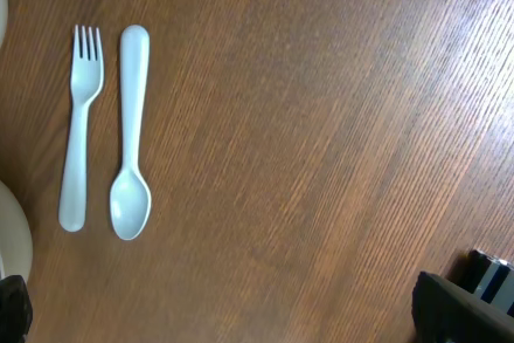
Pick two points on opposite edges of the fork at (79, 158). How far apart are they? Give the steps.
Real size: about 16.0 cm
Endpoints: (73, 231), (91, 28)
Size in the image = sqrt((91 - 73)^2 + (231 - 28)^2) = 204 px
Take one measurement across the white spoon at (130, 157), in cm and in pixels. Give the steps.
Real size: about 16.2 cm
Endpoints: (130, 26), (130, 239)
Size in the image = 239 - 26 = 213 px
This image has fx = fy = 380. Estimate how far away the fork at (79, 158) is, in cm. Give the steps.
Distance = focal length * real size / size in the image = 380 * 16.0 / 204 = 29.8 cm
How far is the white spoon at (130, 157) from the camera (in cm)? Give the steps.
Distance = focal length * real size / size in the image = 380 * 16.2 / 213 = 28.9 cm
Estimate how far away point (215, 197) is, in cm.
29.5
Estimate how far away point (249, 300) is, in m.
0.305
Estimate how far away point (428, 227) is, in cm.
27.8
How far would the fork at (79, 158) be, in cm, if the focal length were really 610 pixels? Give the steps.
Distance = focal length * real size / size in the image = 610 * 16.0 / 204 = 47.8 cm
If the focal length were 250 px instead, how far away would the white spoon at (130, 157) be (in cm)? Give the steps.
Distance = focal length * real size / size in the image = 250 * 16.2 / 213 = 19.0 cm
